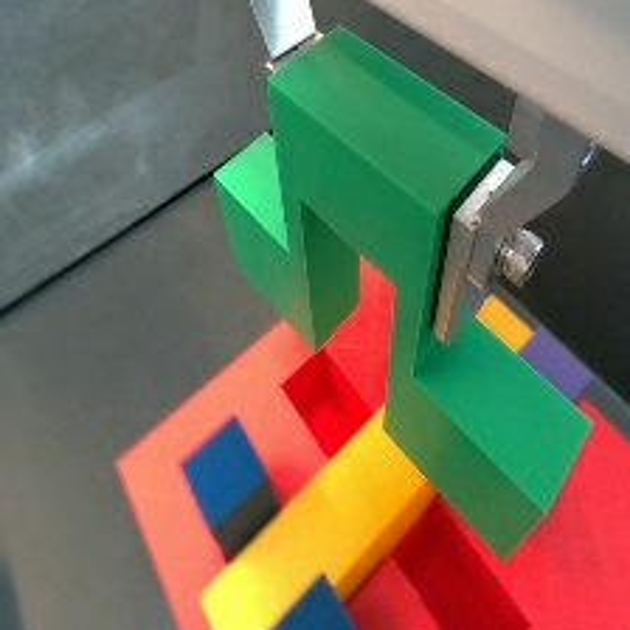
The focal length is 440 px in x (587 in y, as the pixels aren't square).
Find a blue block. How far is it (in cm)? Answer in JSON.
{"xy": [226, 473], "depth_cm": 19.4}
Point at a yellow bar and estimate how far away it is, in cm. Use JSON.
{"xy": [347, 521], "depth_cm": 20.6}
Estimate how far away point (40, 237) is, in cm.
40.2
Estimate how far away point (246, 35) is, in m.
0.48
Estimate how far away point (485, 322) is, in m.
0.25
